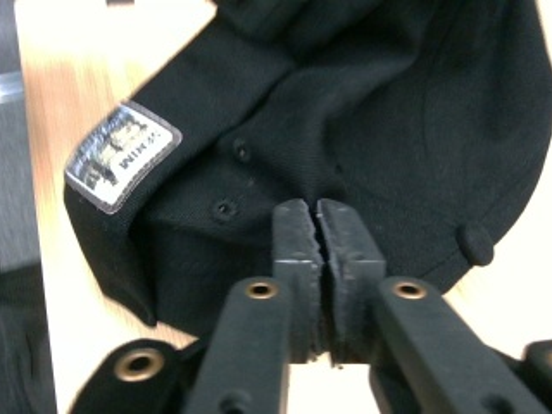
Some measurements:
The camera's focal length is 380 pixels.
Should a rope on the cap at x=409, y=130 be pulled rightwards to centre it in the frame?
no
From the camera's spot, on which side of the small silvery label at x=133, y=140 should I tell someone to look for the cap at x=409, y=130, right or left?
right
